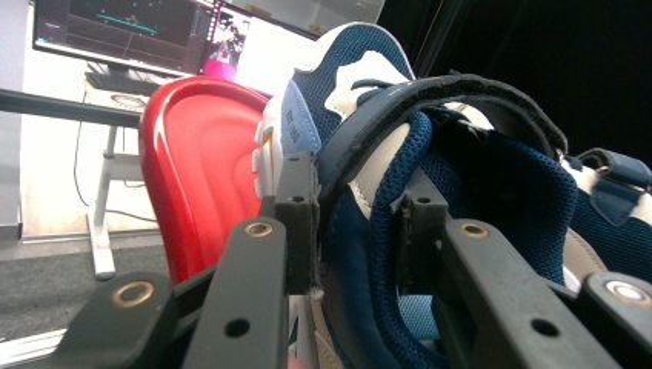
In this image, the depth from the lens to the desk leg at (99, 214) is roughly 156.6 cm.
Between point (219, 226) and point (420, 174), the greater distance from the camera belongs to point (219, 226).
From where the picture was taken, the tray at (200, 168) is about 21.8 cm away.
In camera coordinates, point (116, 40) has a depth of 127.3 cm.
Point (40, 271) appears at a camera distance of 128.5 cm.
